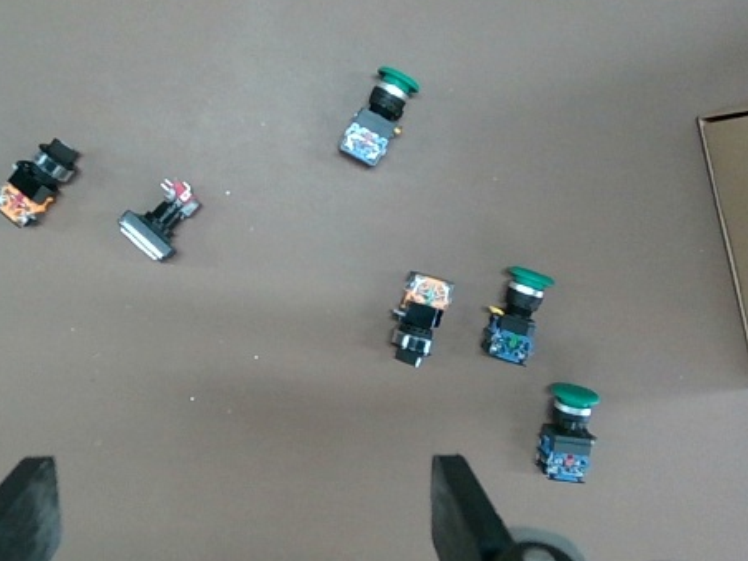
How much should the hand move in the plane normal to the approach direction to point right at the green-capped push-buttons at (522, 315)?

Right by 21.1cm, down by 4.1cm.

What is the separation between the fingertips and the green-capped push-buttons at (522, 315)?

42.6cm.

